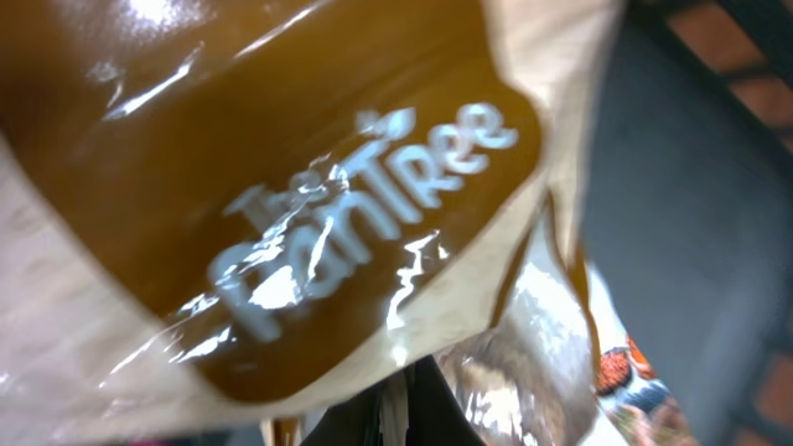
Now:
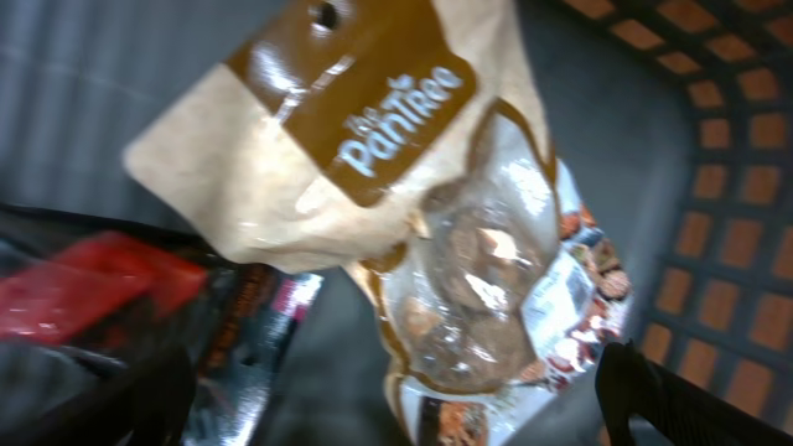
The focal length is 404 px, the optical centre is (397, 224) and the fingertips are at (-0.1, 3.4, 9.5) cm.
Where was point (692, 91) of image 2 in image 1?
out of view
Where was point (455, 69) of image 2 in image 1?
[506, 112]
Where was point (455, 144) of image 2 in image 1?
[483, 272]
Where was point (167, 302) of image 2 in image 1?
out of view
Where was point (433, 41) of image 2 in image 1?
[469, 46]
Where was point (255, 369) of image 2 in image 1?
out of view
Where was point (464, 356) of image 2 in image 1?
out of view
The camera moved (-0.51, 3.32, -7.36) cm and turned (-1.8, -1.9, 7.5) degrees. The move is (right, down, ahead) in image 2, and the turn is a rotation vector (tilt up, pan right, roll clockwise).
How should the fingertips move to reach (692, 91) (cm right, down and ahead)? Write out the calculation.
In image 1: out of view, so can't triangulate
Depth by eye ≈ 23.1 cm
Right of the camera ≈ 17.1 cm
Down from the camera ≈ -7.7 cm
Offset = (right, down, depth) − fingertips = (17.1, -7.7, 23.1) − (-0.1, 3.4, 9.5) = (17.2, -11.1, 13.6) cm
Would the fingertips close on that exact spot? no
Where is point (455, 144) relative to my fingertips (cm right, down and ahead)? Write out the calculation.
In image 1: (483, 272)
Lens distortion: small
Corrected for the turn = (483, 272) rotated by (1.8, 1.9, -7.5) degrees = (502, 247)
Shift in y = 247 − 144 = 103 px
Pixels from centre = 247 − 224 = 23 px
Depth = (focal length × move down − pixels from centre × move ahead) ÷ shift = (404 × 3.32 − 23 × (-7.36)) ÷ 103 = (1341.28 − (-169.28)) ÷ 103 = 1510.56 ÷ 103 = 14.7 cm
Right of the camera = (x − centre x) × depth ÷ focal length = (455 − 397) × 14.7 ÷ 404 = 2.1 cm
Down from the camera = (y − centre y) × depth ÷ focal length = (144 − 224) × 14.7 ÷ 404 = -2.9 cm
Offset = (right, down, depth) − fingertips = (2.1, -2.9, 14.7) − (-0.1, 3.4, 9.5) = (2.2, -6.3, 5.2) cm
Would the fingertips close on that exact spot? no
